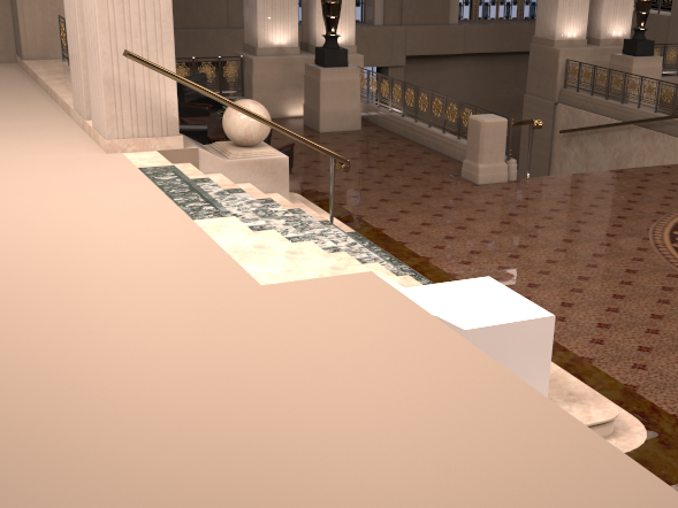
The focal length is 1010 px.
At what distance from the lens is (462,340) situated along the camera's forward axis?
5.59 meters

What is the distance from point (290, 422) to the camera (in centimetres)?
465

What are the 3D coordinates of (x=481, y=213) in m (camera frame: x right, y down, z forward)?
(1.65, -0.47, 11.72)

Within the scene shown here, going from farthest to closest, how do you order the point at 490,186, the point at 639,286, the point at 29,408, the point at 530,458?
the point at 490,186 > the point at 639,286 > the point at 29,408 > the point at 530,458

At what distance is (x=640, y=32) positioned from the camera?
715 inches

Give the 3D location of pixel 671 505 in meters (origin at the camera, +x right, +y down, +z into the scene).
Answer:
(1.34, 1.01, 3.96)

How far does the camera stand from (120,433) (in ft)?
14.9

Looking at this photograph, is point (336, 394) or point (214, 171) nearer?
point (336, 394)

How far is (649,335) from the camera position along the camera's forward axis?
823cm

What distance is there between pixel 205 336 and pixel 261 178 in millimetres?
5110

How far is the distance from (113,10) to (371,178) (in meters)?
4.55

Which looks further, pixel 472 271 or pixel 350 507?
pixel 472 271

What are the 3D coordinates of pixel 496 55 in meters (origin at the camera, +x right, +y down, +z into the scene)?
(4.12, -5.13, 26.75)

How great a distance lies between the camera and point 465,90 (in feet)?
87.5

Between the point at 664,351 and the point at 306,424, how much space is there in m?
4.28

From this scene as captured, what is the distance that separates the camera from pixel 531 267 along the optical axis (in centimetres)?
988

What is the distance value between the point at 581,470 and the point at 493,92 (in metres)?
23.6

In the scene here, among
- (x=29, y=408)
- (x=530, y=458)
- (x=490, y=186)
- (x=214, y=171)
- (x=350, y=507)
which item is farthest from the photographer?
(x=490, y=186)

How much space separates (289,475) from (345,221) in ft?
23.8

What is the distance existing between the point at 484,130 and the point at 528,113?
291 inches

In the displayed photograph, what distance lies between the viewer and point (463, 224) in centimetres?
1126

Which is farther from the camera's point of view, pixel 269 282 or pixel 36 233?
pixel 36 233

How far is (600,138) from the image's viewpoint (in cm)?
1802
